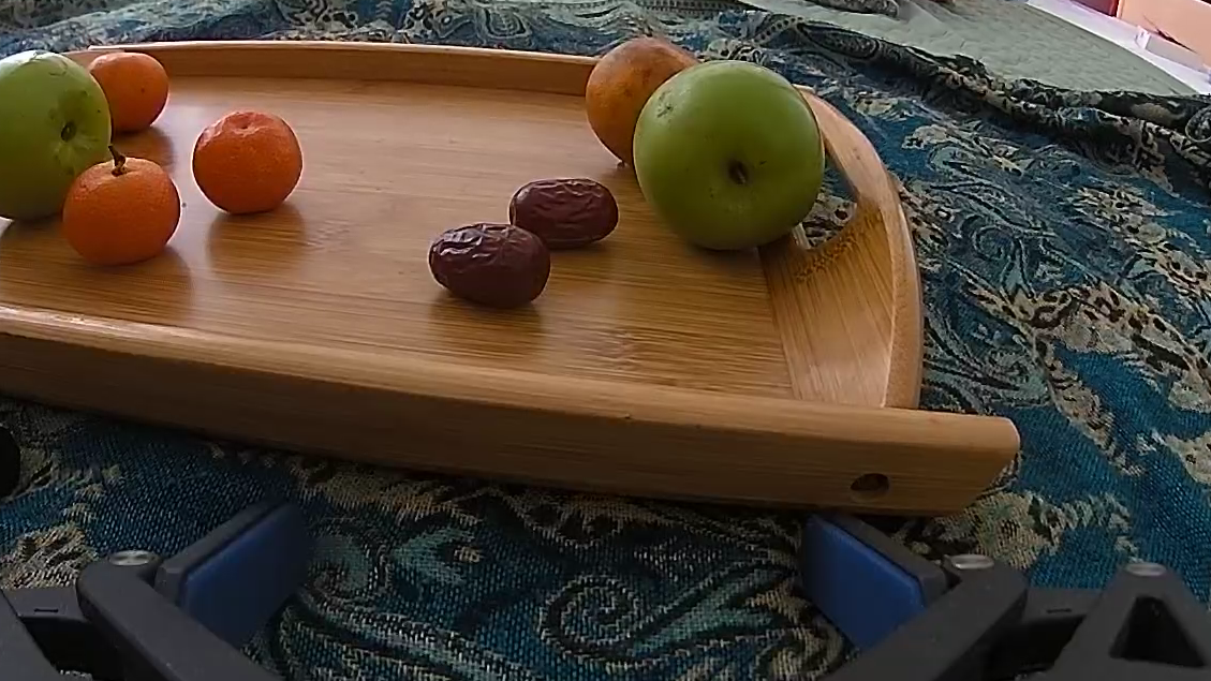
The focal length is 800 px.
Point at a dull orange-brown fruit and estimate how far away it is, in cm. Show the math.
Location: (628, 74)
Edges: (597, 136), (660, 40)
Size in the image = √((660 - 597)² + (136 - 40)²) = 115 px
Actual size ≈ 4.0 cm
Depth = focal length × actual size / size in the image = 800 × 4.0 / 115 = 27.8 cm
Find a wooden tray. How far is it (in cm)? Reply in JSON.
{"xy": [502, 388], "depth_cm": 14.6}
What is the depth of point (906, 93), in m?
0.452
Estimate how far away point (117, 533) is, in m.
0.136
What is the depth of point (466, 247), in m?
0.198
